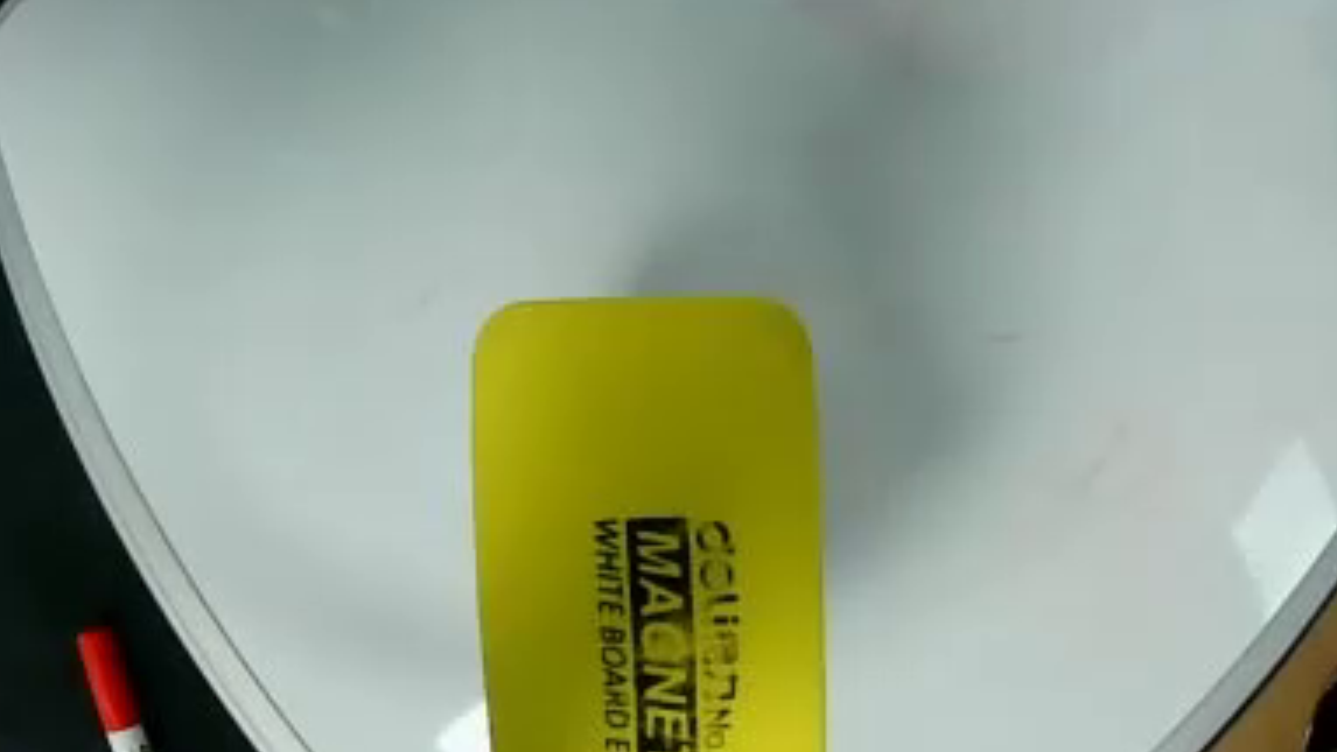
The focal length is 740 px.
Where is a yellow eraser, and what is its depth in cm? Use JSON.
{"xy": [649, 473], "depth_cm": 9.4}
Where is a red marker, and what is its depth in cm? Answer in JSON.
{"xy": [103, 659], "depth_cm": 20.1}
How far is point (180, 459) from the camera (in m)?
0.203
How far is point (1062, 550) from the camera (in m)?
0.199
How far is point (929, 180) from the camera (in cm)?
19.7
